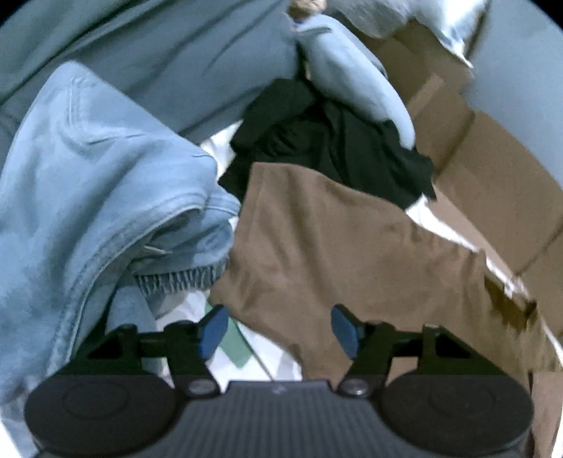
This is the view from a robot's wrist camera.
How far does the camera sit from the surface at (x=267, y=43) (inches)? Around 10.9 inches.
Tell me the distance from the viewpoint to the surface at (x=230, y=340). (in inches) Around 8.9 inches.
How much larger is the depth of the surface at (x=275, y=330) than that of the surface at (x=307, y=390) (inches)? Around 7.0 inches.
So how far is the surface at (x=230, y=340) from the surface at (x=430, y=97) (inches)? Around 20.8 inches.
Range to the surface at (x=430, y=97) (inches)? Around 15.2 inches.
